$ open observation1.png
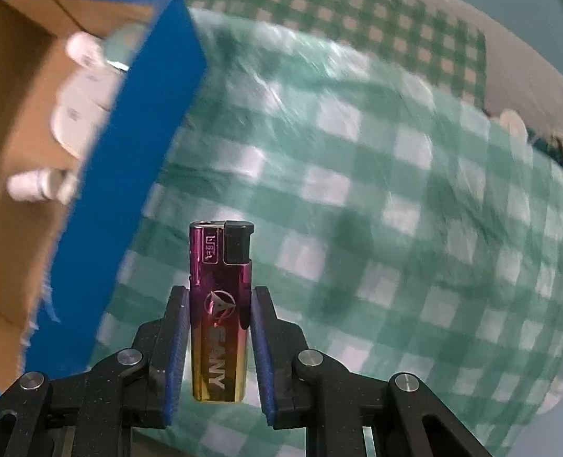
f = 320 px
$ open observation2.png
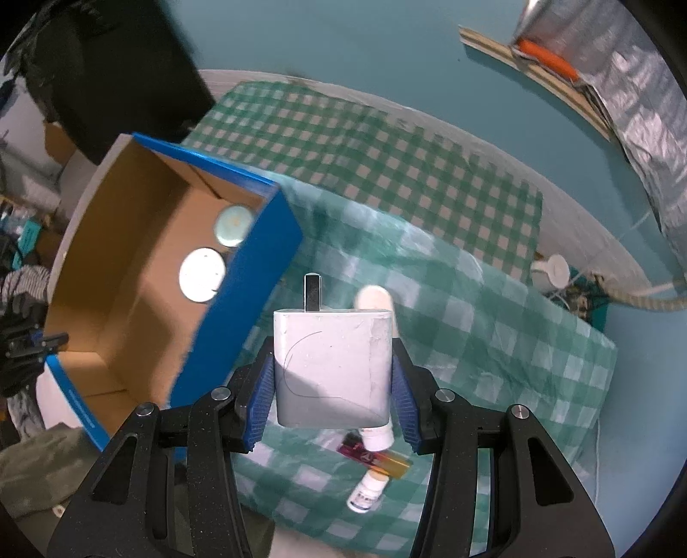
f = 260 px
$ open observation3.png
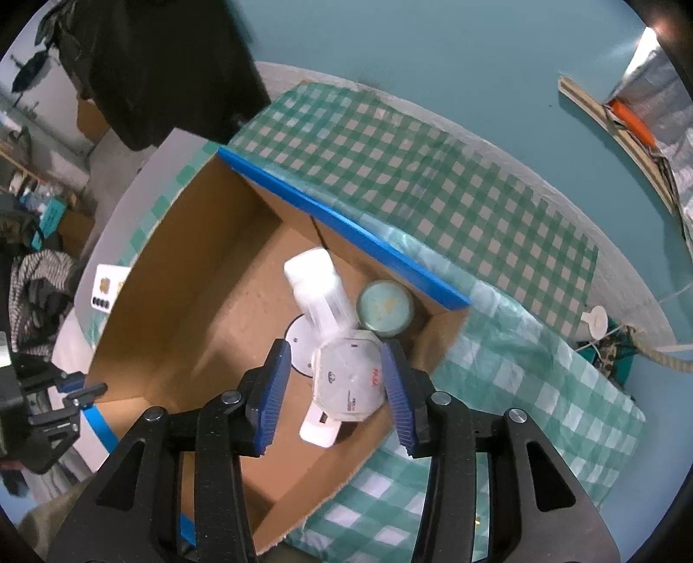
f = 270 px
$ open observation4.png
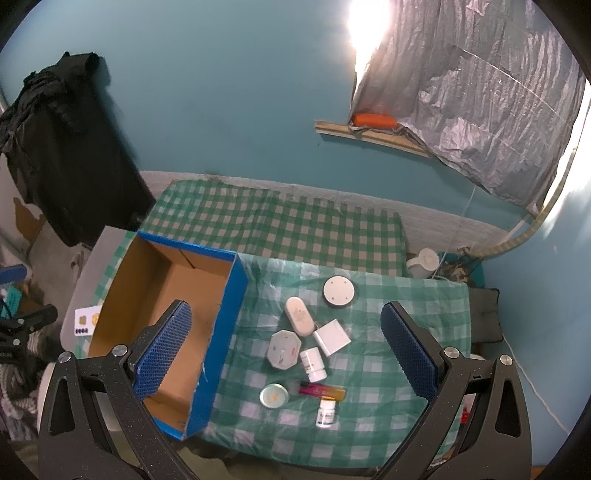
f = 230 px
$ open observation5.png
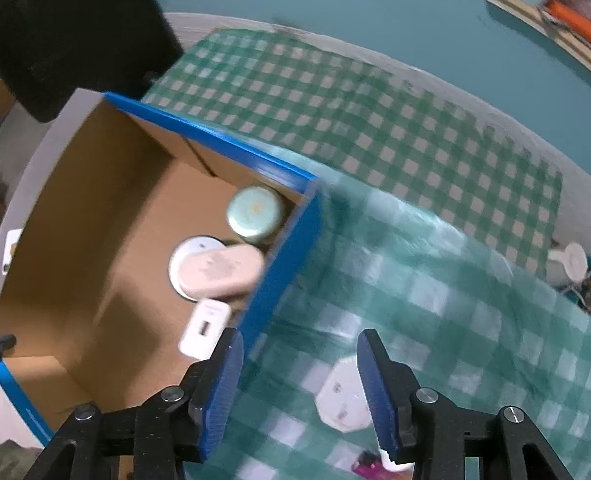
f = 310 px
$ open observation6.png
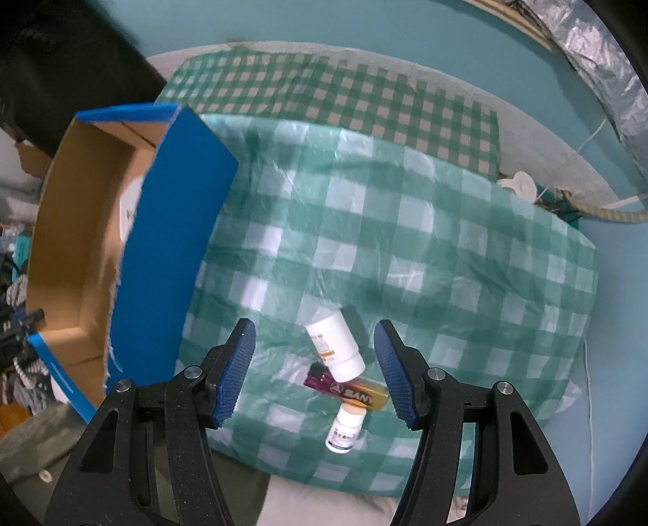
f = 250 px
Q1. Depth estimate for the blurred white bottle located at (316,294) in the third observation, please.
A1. Roughly 7.4 in.

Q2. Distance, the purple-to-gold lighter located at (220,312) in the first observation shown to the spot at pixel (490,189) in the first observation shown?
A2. I get 10.7 in.

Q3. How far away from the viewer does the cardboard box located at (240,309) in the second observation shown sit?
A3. That's 8.4 in.

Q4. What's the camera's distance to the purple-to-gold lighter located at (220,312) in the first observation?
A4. It's about 4.2 in away.

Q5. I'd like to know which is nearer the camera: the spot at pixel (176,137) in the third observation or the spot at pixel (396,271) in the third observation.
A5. The spot at pixel (396,271) in the third observation is closer.

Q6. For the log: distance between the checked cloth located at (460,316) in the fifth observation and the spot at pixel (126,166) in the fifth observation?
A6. Around 14.9 in.

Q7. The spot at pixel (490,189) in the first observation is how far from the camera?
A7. About 10.0 in from the camera.

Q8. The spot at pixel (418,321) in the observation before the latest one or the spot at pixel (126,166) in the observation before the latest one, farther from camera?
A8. The spot at pixel (126,166) in the observation before the latest one is more distant.

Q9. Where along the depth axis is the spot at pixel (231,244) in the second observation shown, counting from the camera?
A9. 8.6 in or so.

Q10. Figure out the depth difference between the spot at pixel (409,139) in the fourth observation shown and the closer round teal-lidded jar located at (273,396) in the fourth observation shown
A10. Looks like 14.1 in.

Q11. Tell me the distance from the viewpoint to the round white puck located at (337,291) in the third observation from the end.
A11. 15.7 in.

